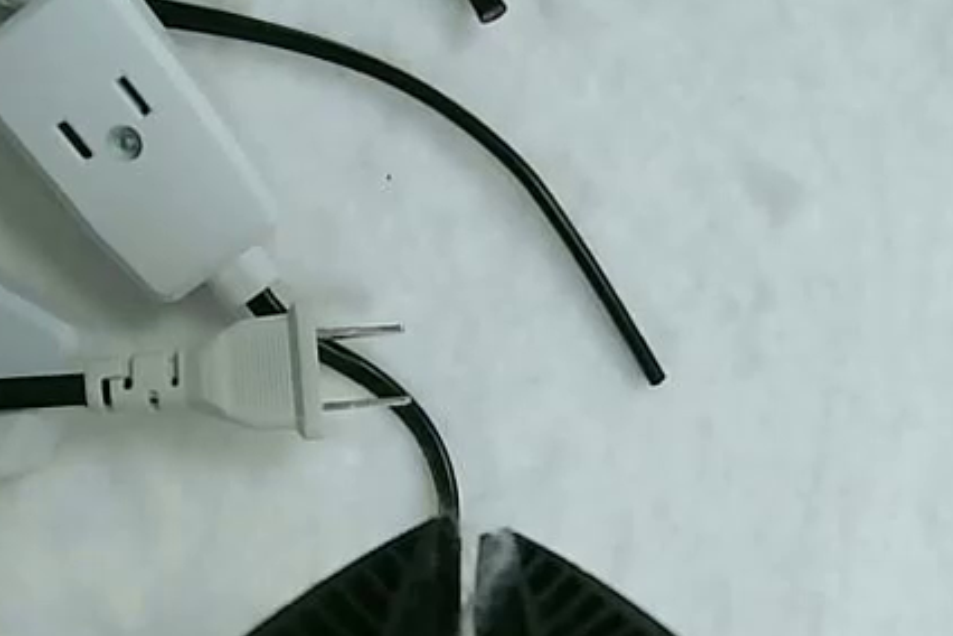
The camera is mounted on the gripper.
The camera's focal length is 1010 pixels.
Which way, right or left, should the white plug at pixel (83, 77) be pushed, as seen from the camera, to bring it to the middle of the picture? Right
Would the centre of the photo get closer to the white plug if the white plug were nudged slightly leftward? No
